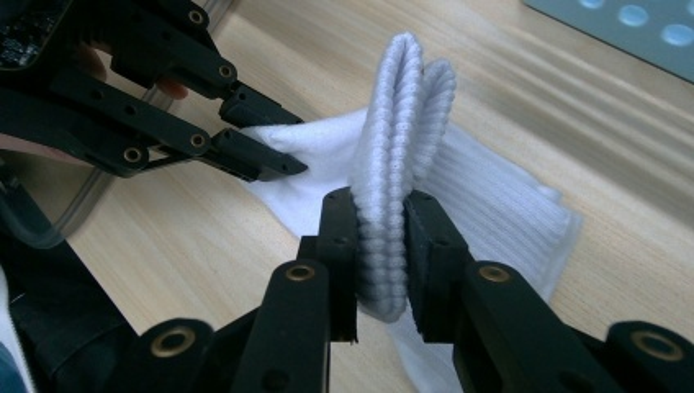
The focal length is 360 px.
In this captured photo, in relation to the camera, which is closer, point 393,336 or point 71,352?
point 393,336

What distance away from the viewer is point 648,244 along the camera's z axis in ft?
0.43

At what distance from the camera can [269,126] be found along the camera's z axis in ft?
0.49

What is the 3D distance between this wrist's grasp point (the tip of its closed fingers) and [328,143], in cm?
3.9

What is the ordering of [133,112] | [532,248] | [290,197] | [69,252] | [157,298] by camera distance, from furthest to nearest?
1. [69,252]
2. [157,298]
3. [290,197]
4. [532,248]
5. [133,112]

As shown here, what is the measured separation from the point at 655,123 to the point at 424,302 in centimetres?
12.9

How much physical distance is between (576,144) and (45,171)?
30.8 cm

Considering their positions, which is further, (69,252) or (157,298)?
(69,252)

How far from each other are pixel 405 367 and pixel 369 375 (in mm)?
17

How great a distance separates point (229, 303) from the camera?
7.13 inches

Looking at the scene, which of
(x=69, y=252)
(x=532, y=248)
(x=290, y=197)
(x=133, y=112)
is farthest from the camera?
(x=69, y=252)

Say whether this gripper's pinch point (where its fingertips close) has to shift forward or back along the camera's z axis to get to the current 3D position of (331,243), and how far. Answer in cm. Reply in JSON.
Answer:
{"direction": "back", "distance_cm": 3.6}

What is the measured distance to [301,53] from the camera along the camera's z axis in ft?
0.62

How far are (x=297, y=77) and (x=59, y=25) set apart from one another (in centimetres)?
10.2

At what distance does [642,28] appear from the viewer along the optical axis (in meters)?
0.12

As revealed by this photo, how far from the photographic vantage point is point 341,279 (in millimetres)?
75

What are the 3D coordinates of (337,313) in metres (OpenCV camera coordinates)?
(-0.002, 0.025, 0.076)

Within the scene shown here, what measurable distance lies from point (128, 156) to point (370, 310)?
9.8cm

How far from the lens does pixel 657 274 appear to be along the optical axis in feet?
0.42

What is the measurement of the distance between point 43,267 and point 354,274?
262 millimetres

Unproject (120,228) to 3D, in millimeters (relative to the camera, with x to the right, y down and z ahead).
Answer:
(-134, 19, 210)

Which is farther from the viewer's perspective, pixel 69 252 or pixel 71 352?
pixel 69 252

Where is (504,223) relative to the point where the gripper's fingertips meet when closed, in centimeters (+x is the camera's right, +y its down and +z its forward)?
(5.4, 0.4, 2.8)

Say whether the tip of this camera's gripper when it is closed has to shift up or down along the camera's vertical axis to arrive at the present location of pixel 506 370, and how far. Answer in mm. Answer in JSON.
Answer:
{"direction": "down", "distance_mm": 18}

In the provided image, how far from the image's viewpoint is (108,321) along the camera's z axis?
21.1 centimetres

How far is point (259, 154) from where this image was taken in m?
0.15

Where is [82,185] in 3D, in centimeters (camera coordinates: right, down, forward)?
(-16.3, -0.6, 21.8)
